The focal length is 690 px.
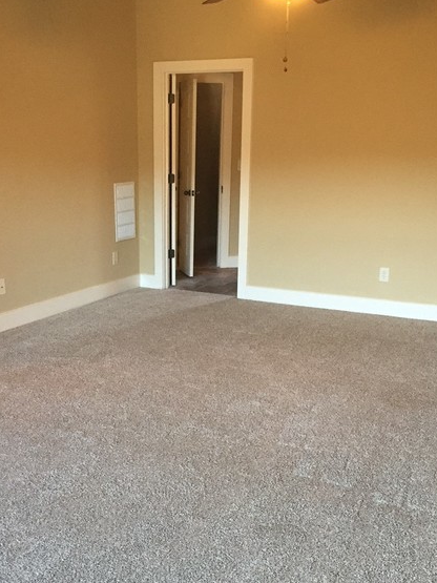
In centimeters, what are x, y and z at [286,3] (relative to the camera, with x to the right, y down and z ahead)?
(55, -237, 598)

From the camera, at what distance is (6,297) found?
546 cm

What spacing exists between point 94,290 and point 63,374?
2.08 m

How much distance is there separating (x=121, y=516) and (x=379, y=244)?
13.0ft

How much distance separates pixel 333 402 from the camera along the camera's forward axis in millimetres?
4076

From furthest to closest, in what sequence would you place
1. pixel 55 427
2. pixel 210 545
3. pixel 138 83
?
1. pixel 138 83
2. pixel 55 427
3. pixel 210 545

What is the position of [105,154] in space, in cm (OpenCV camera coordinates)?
(-104, -125, 642)

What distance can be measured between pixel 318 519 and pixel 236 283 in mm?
4570

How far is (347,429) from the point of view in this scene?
371 centimetres

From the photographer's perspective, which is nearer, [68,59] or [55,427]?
[55,427]

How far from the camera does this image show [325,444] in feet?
11.5

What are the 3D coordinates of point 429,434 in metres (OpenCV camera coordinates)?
(1.10, 0.75, 3.67)

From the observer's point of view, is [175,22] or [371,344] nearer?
[371,344]

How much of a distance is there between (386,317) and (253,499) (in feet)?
11.2

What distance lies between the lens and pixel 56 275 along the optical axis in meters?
5.97

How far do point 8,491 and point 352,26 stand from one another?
464 cm

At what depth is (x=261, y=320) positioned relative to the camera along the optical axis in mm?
5868

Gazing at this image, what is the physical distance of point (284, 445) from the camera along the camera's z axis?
3.48 metres

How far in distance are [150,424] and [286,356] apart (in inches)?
60.0

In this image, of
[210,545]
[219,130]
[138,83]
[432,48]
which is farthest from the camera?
[219,130]

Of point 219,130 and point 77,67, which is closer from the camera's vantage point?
point 77,67

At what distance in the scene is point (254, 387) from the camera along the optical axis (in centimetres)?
429

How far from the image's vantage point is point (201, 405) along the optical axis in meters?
3.95
